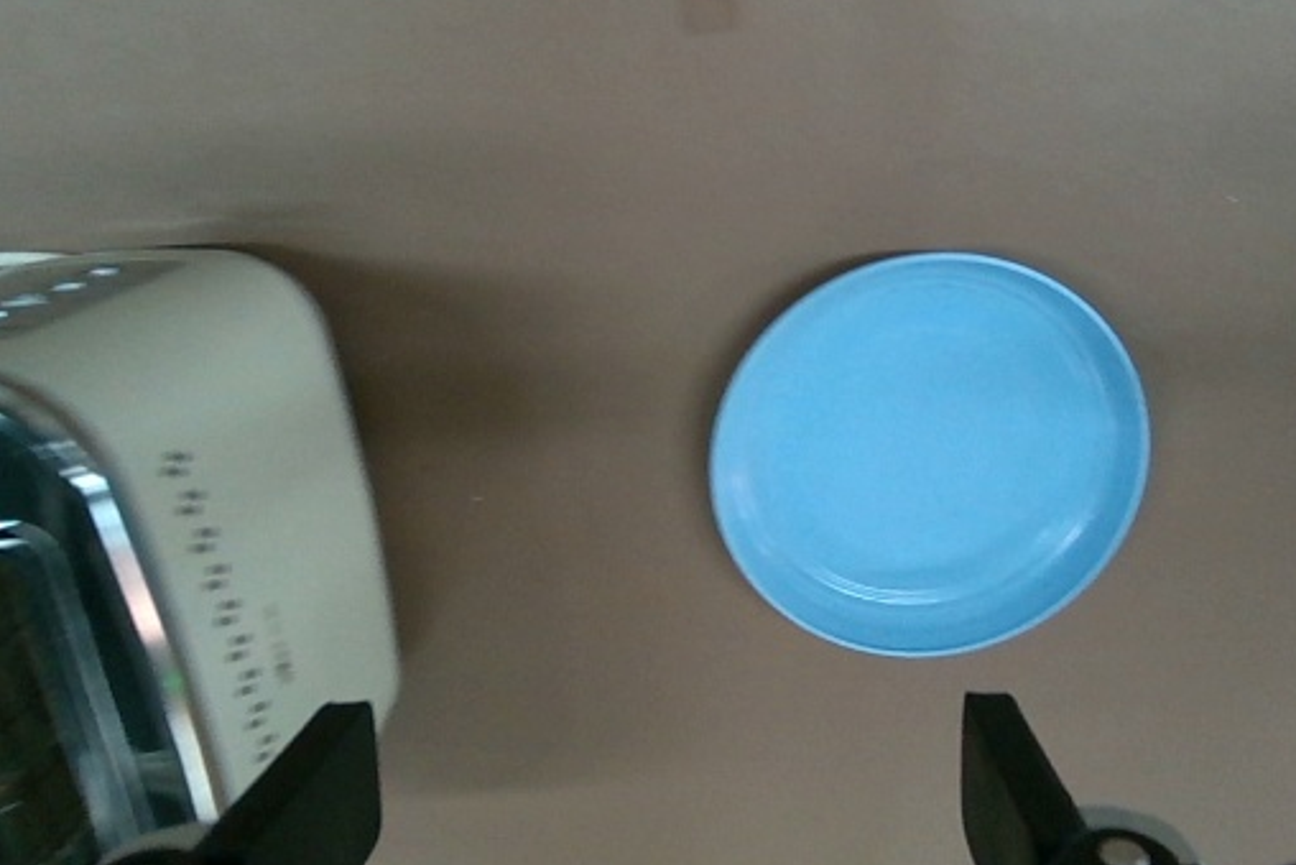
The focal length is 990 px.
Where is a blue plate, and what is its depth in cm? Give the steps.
Location: (927, 447)
Opposite edges: (713, 454), (1146, 454)
Size in the image = 1146 − 713 = 433 px
Actual size ≈ 20.0 cm
Depth = focal length × actual size / size in the image = 990 × 20.0 / 433 = 45.7 cm
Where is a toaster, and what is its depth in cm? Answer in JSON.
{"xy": [151, 577], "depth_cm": 28.3}
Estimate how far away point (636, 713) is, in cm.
50.7
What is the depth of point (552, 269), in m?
0.44
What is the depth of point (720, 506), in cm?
44.8
